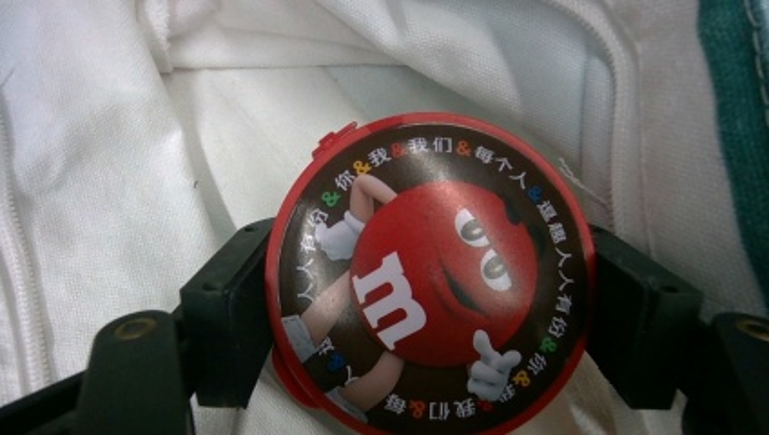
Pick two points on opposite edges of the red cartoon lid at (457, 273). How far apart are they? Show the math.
Actual size: about 5.7 cm
Edge pixels: (267, 273), (592, 273)
Apparent size = 592 - 267 = 325 px
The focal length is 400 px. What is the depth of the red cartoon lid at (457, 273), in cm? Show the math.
Distance = focal length * actual size / apparent size = 400 * 5.7 / 325 = 7.0 cm
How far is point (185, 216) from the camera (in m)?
0.13
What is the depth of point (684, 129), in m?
0.07
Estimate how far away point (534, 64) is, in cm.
10.4
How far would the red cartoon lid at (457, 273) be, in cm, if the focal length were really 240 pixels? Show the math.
Distance = focal length * actual size / apparent size = 240 * 5.7 / 325 = 4.2 cm
